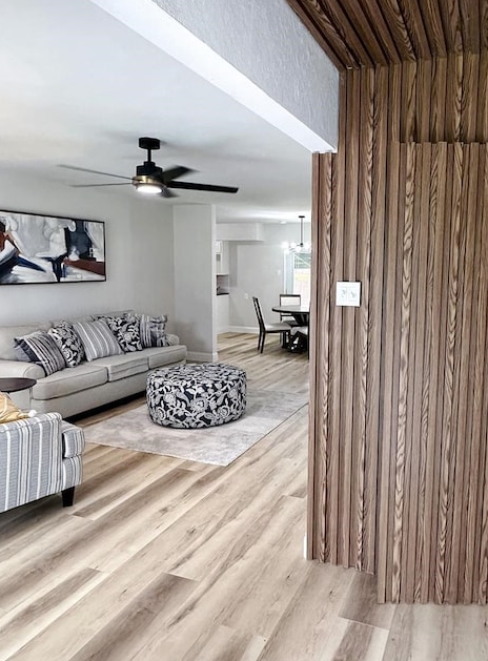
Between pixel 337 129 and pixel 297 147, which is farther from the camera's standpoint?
pixel 297 147

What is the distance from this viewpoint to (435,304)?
2.30 m

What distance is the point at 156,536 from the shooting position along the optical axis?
10.00 feet

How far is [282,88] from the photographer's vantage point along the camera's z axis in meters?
1.85

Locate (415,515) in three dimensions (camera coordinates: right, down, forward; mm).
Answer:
(765, 824, 2366)

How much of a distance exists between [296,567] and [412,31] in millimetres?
2436

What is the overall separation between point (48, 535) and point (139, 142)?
9.01 feet

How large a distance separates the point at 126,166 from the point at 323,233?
317 cm

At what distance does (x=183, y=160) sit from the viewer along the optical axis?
4944 millimetres

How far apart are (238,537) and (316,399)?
95 centimetres

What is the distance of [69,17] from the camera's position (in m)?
2.18

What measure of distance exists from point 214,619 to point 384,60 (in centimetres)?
253

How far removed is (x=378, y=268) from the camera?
2534mm

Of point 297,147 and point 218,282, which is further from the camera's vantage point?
point 218,282

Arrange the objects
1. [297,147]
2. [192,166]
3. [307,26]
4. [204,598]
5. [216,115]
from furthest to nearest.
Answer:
[192,166] > [297,147] > [216,115] > [204,598] > [307,26]

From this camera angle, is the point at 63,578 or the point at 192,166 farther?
the point at 192,166

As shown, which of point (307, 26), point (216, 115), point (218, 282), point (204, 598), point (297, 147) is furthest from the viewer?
point (218, 282)

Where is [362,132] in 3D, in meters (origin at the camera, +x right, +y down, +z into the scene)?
(0.55, -0.91, 2.54)

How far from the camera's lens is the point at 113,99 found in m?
3.16

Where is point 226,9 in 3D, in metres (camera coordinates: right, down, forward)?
(-0.04, -0.82, 1.45)

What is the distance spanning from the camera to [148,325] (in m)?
6.92

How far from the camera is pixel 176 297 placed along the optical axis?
27.9ft

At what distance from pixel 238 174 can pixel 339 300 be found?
3.38m
